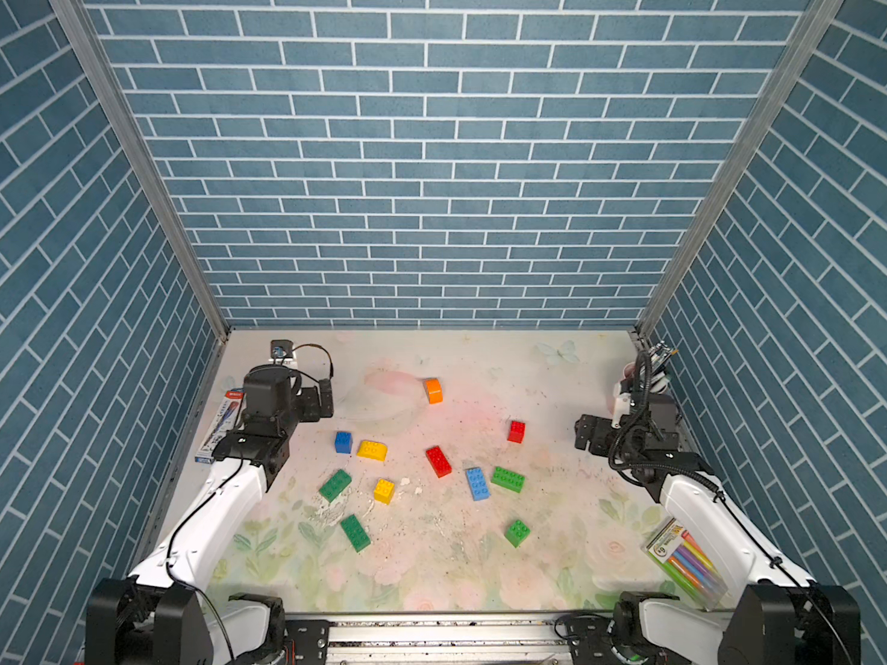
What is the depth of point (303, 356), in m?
1.180
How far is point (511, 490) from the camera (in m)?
0.934
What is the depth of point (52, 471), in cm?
68.5
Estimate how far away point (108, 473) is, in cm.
81.5
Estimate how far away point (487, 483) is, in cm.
94.4
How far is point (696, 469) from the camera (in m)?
0.593
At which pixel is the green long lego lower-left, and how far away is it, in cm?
(352, 526), 87.3 cm
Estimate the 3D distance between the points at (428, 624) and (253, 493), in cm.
43.7
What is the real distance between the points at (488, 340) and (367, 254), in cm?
40.5
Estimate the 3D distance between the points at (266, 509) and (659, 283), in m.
1.103
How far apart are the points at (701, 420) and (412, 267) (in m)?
0.781
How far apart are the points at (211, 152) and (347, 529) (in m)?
0.801
